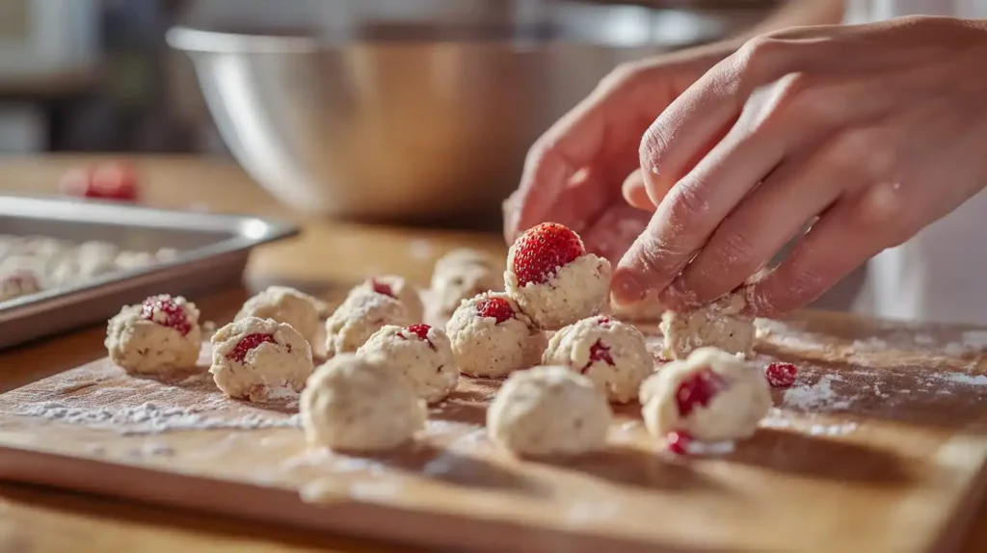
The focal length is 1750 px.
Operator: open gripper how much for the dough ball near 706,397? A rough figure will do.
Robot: Approximately 35 mm.
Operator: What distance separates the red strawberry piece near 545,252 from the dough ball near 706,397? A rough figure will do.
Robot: Approximately 102 mm.
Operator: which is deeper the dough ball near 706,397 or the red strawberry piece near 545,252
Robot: The red strawberry piece.
